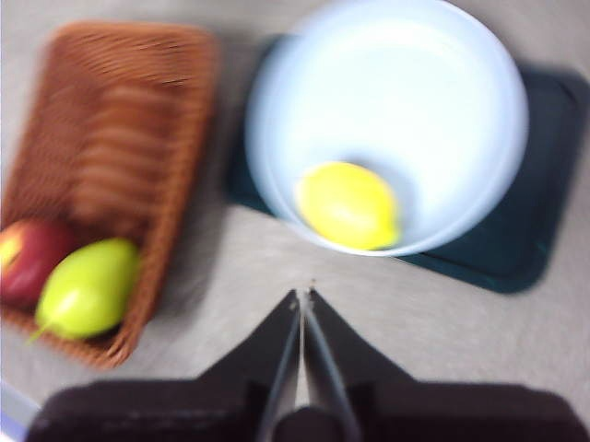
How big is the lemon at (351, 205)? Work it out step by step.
Actual size ≈ 6.9 cm
Opposite edges: (298, 205), (396, 205)
Apparent size = 396 − 298 = 98 px
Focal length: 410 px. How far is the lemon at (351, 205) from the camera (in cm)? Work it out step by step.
Depth = focal length × actual size ÷ apparent size = 410 × 6.9 ÷ 98 = 28.9 cm
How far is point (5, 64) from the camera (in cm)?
51.0
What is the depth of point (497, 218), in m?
0.29
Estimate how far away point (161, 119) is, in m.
0.40
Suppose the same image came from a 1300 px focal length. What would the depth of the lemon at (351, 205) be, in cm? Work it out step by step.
Depth = focal length × actual size ÷ apparent size = 1300 × 6.9 ÷ 98 = 91.5 cm
